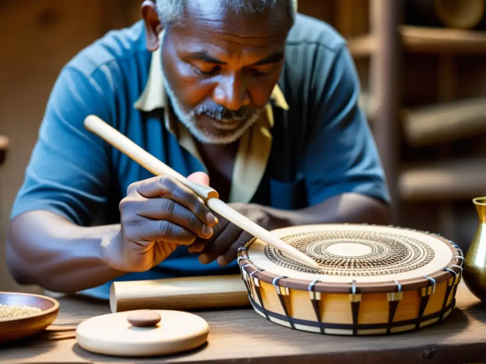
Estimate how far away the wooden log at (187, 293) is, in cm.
156.5
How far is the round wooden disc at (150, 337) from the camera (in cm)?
139.6
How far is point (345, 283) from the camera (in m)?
1.454
